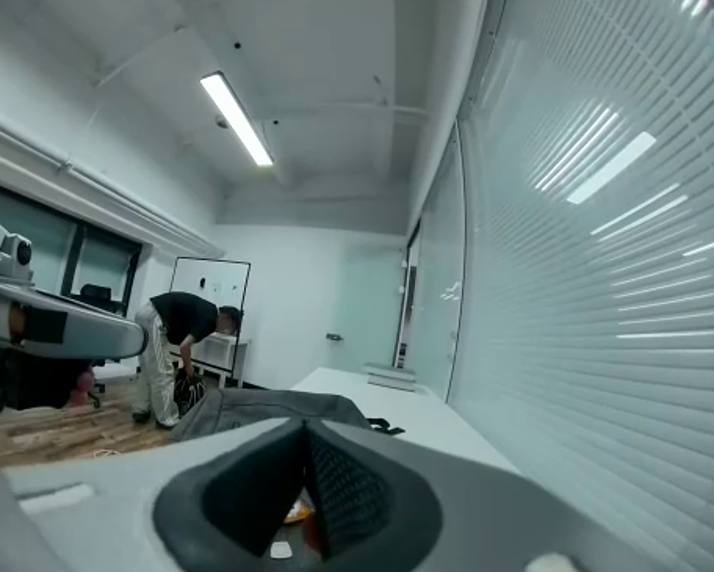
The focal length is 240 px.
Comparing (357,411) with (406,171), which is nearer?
(357,411)

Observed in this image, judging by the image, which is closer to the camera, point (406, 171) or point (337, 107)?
point (337, 107)

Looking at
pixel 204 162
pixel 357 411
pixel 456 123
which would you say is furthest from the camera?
pixel 204 162

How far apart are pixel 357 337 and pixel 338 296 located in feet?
1.979

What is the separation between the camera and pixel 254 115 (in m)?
2.289

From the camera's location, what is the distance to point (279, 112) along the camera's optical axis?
2.329 m

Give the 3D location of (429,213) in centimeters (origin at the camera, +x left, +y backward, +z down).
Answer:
(-64.2, -204.4, -62.3)

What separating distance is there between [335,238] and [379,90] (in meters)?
1.951

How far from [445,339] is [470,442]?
2.167ft

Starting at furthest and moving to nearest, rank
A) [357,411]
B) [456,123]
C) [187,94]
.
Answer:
[187,94] → [456,123] → [357,411]

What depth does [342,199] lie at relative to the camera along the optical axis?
11.637ft

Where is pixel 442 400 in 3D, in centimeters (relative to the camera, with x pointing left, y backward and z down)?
(-39.5, -98.4, 49.7)

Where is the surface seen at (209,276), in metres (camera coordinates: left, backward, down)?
(1.900, -2.666, -0.146)

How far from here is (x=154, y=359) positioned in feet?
4.304

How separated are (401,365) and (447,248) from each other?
6.238ft

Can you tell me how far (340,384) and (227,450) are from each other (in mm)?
982

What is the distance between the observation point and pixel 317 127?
2.761 metres

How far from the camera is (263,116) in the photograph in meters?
2.333

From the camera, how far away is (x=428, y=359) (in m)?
1.405

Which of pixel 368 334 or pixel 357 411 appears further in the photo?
pixel 368 334

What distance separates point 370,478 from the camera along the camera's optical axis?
2.25 inches

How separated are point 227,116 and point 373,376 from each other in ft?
8.331

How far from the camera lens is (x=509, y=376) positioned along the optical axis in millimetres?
591
